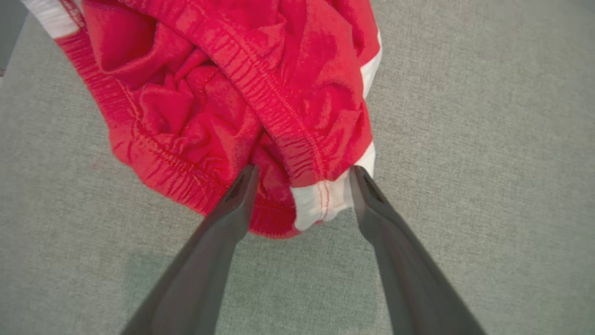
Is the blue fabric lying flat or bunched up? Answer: It's bunched up, but it's red, not blue.
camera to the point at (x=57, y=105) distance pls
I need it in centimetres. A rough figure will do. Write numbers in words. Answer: eleven centimetres
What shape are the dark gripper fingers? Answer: They are long and straight-sided, narrowing toward their tips.
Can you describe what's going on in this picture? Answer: A crumpled piece of red fabric with white parts lies on a plain greyish surface. Two dark gripper fingers reach in from the bottom, with their tips on either side of a white part of the cloth.
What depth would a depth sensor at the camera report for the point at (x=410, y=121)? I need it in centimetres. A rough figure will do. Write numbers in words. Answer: thirteen centimetres
